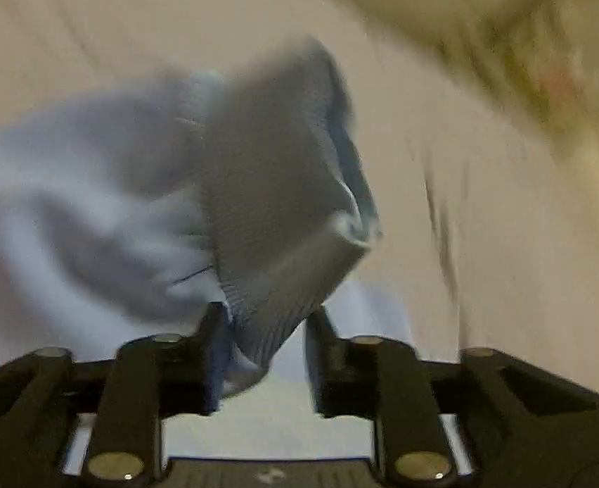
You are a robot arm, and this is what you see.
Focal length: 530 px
What's the depth of the surface at <552, 156> in this frame? -> 1.418 metres
Estimate depth: the surface at <481, 317>. -> 0.673 metres
depth from camera for the surface at <115, 464> -> 0.065 metres
Determine the distance from the surface at <115, 464> to the surface at <481, 317>. -> 0.667 metres
How far does the surface at <509, 386> lie from the point of view of this shot? -> 0.091 metres
From the camera, how far is the surface at <190, 40>? -> 0.552 metres
Straight-line distance, the surface at <190, 40> to the surface at <597, 113>? -> 1.560 metres
